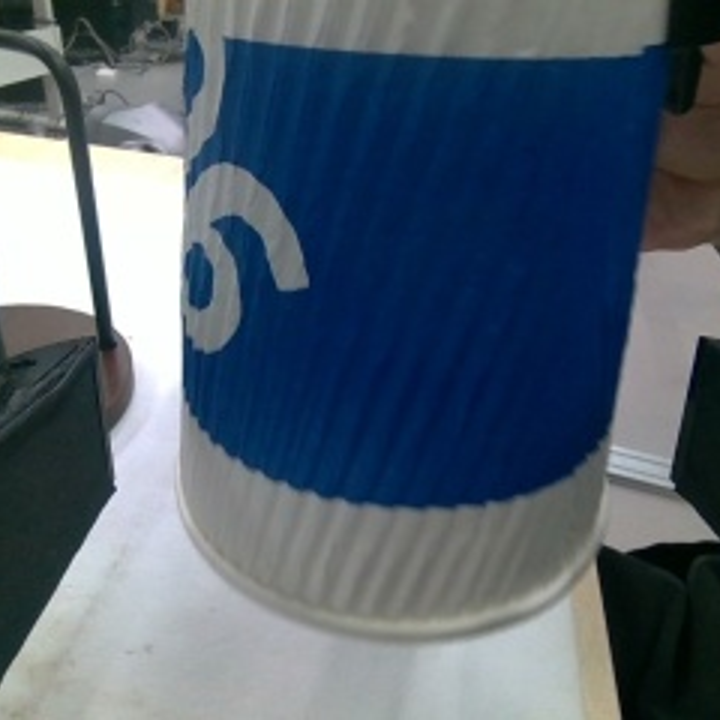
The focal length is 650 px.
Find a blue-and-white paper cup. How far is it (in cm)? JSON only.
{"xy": [403, 301], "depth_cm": 7.3}
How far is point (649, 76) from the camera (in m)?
0.07
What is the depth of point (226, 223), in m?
0.08
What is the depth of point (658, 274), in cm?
197.7
